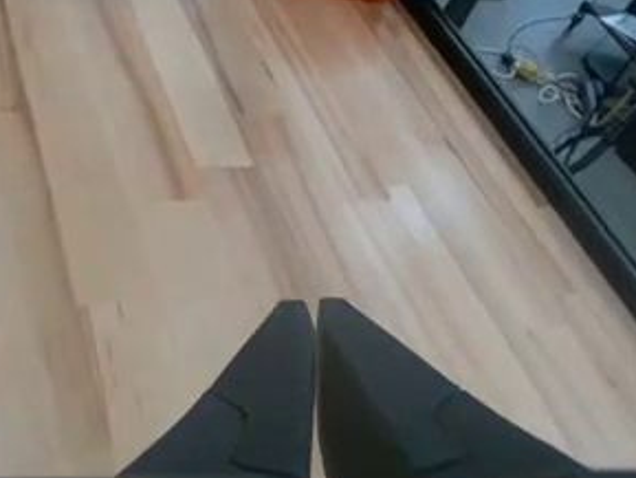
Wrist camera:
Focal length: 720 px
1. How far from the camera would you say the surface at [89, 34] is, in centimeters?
Depth: 47 cm.
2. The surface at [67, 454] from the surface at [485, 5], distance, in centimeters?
It's about 311 cm.
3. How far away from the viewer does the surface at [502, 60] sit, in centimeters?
279 cm, roughly.
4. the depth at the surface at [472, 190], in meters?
Its depth is about 0.55 m.
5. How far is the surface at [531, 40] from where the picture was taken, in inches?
The surface at [531, 40] sits about 119 in away.
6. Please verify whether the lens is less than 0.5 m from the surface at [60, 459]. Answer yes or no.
Yes.
